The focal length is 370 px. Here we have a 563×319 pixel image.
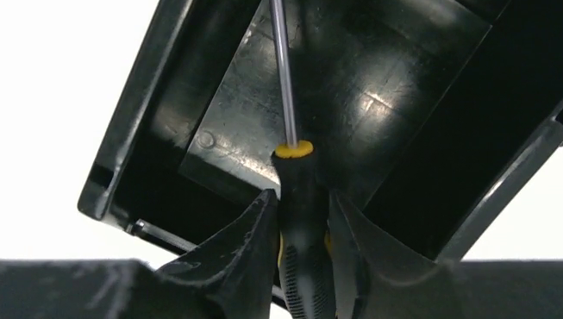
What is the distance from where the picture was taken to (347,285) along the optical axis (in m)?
0.088

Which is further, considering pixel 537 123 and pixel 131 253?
pixel 131 253

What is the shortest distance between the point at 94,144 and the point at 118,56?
53mm

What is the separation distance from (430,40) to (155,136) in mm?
131

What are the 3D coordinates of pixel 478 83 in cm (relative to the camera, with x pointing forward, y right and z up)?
(15.4, 8.5, 3.3)

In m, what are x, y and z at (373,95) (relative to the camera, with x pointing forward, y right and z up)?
(0.184, 0.047, 0.032)

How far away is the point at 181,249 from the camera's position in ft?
0.582

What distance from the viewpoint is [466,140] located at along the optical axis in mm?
141

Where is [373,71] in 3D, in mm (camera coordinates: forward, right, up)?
(180, 46, 43)

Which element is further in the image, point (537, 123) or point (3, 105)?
point (3, 105)

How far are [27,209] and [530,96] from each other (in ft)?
0.879

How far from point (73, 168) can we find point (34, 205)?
0.038 metres

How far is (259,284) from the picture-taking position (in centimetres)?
9.2

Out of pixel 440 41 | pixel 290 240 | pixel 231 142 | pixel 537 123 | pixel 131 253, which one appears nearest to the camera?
pixel 537 123

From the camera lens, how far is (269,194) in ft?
0.454

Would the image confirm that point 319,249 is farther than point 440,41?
No

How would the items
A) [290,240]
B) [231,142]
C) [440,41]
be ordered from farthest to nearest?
[231,142] → [440,41] → [290,240]

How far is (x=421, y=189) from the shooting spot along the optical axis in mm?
159

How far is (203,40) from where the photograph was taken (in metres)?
0.136

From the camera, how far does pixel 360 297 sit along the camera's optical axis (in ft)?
0.221

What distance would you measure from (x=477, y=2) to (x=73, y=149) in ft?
0.730

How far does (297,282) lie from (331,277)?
0.014 metres

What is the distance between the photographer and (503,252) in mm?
209
